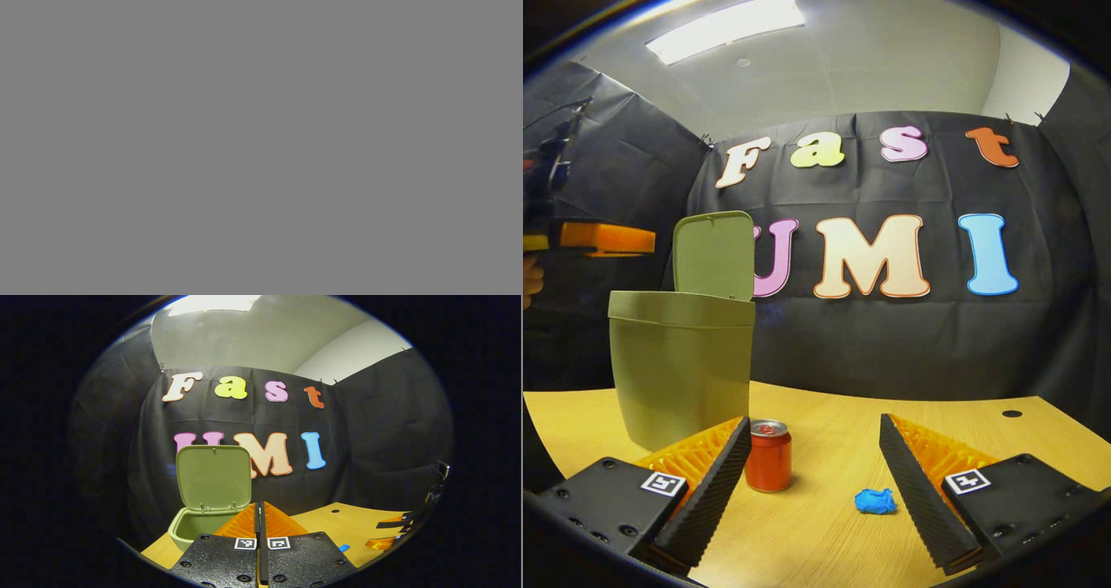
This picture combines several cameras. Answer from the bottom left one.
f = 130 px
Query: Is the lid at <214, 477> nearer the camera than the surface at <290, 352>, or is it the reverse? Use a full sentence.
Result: The nearer to the camera, of the lid at <214, 477> and the surface at <290, 352>, is the lid at <214, 477>.
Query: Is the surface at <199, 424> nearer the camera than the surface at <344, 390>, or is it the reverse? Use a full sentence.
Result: The nearer to the camera, of the surface at <199, 424> and the surface at <344, 390>, is the surface at <199, 424>.
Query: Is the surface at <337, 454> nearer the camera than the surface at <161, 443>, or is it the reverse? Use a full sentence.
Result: The nearer to the camera, of the surface at <337, 454> and the surface at <161, 443>, is the surface at <161, 443>.
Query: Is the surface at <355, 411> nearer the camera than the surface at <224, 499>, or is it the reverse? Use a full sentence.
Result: The nearer to the camera, of the surface at <355, 411> and the surface at <224, 499>, is the surface at <224, 499>.
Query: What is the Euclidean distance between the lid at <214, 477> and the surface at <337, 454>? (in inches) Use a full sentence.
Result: The segment joining the lid at <214, 477> and the surface at <337, 454> has a length of 36.6 in.
